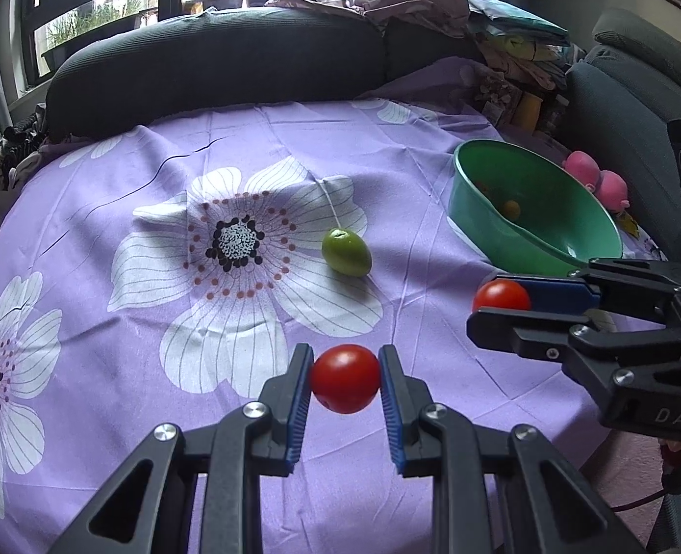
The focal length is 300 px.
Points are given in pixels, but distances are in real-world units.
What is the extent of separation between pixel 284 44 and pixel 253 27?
0.242ft

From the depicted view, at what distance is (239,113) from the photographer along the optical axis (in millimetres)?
434

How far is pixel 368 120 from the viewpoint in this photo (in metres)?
0.447

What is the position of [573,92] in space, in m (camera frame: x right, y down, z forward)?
(0.649, -0.521, 0.531)

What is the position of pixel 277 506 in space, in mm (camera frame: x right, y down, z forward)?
(-32, 113, 114)

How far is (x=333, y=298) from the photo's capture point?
0.228m

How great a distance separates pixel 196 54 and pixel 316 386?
23.53 inches

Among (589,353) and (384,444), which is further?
(384,444)

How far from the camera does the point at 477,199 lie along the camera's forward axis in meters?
0.216

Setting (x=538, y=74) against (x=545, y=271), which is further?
(x=538, y=74)

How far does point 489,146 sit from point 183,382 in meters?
0.372

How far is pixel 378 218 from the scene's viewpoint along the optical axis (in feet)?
0.885

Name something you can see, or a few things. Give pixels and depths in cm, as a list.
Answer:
- green bowl (544, 251): 18.2 cm
- red cherry tomato (345, 378): 10.1 cm
- green fruit (346, 252): 22.9 cm

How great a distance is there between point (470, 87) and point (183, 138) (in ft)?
2.020

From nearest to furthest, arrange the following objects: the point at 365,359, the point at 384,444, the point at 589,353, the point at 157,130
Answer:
the point at 589,353 < the point at 365,359 < the point at 384,444 < the point at 157,130

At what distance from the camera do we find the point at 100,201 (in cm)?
26.0

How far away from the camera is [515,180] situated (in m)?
0.320

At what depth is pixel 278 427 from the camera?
7.3cm
